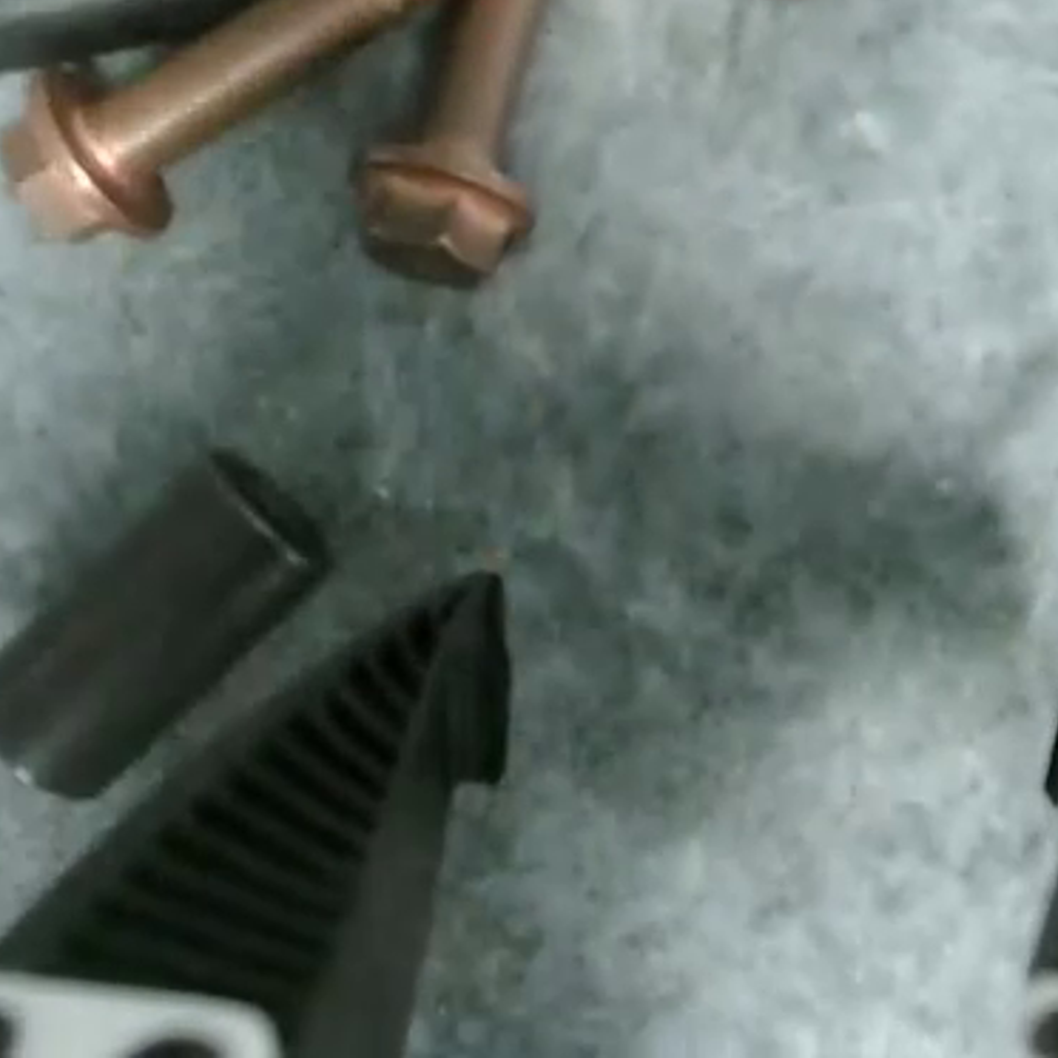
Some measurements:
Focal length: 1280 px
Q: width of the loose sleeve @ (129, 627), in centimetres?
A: roughly 1.7 cm
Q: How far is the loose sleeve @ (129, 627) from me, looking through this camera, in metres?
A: roughly 0.127 m
